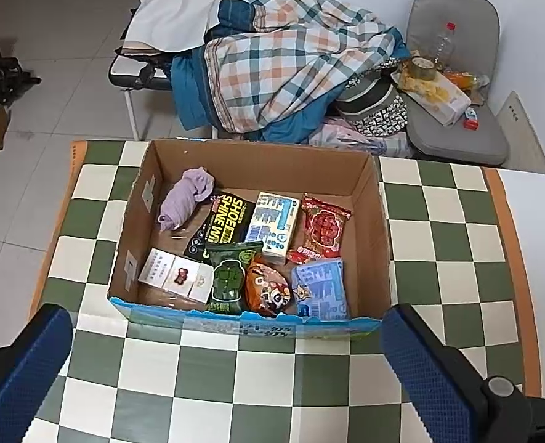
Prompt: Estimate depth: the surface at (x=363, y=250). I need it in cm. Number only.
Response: 53.5

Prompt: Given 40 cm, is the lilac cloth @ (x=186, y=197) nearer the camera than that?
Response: nope

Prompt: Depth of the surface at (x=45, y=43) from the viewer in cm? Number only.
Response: 188.3

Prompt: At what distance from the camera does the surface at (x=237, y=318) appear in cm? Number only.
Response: 39.7

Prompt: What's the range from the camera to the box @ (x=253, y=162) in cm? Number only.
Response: 55.6

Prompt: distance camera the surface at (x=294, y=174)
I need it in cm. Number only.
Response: 57.5

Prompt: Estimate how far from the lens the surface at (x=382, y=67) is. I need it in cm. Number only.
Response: 111.3

